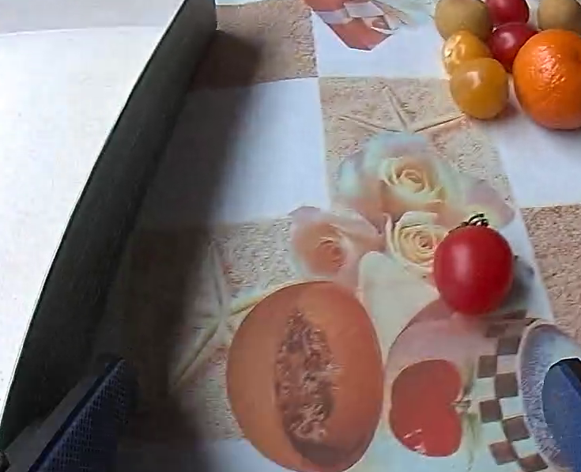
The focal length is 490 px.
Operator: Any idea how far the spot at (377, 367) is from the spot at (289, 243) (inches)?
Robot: 1.8 in
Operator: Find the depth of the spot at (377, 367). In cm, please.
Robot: 12.6 cm
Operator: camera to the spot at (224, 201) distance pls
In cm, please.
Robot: 15.7 cm
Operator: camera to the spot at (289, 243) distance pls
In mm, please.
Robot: 147 mm
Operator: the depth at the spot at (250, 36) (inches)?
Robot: 8.1 in
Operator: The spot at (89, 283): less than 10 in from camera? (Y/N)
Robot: Y
